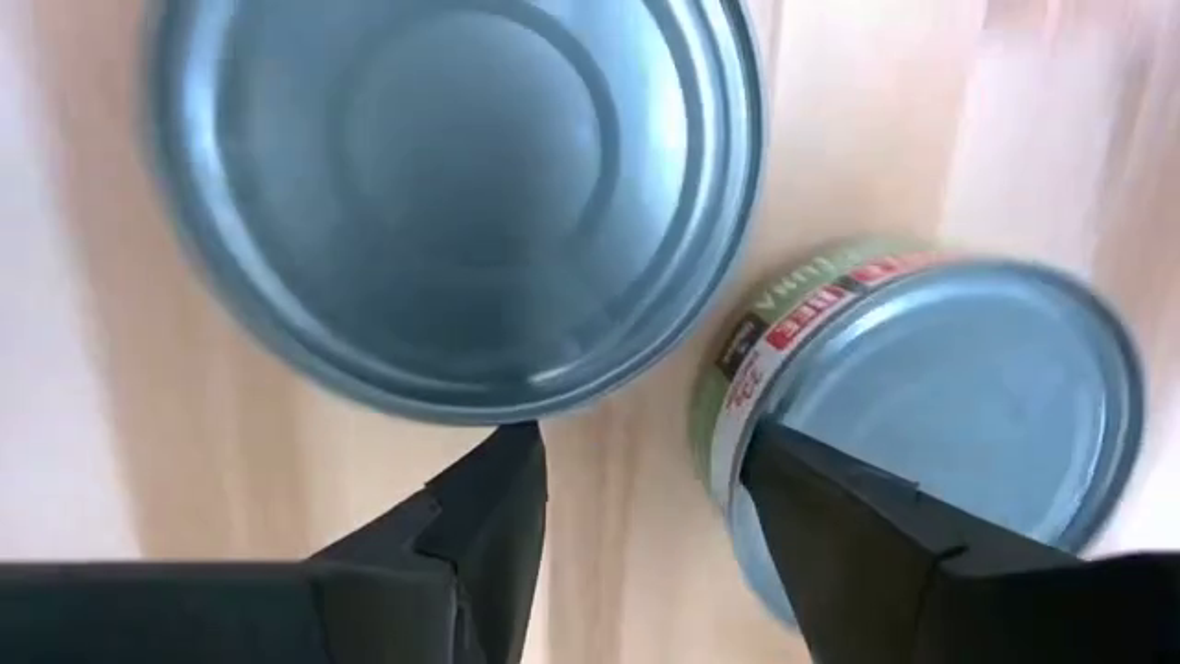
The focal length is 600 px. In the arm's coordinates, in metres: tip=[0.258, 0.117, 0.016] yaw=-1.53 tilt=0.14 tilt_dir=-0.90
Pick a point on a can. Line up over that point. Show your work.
Can: at (935, 356)
Going straight down, the gripper lands at: (636, 400)
Error right in the picture ≈ 0.048 m
Error up in the picture ≈ 0.016 m
Picture right, in the arm's axes = (cos(yaw), sin(yaw)) = (cos(-1.53), sin(-1.53)) = (0.041, -0.999)
Picture up, in the arm's axes = (-sin(yaw), cos(yaw)) = (0.999, 0.041)
Move = error right · picture right + error up · picture up = 0.048 · (0.041, -0.999) + 0.016 · (0.999, 0.041) = (0.018, -0.047) m
New position = tip + move = (0.258, 0.117) + (0.018, -0.047) = (0.276, 0.070) m
Distance to move = √(0.018² + (-0.047)²) = 0.050 m
Already lined up (within 0.02 m)? 0.050 ≥ 0.02, so no
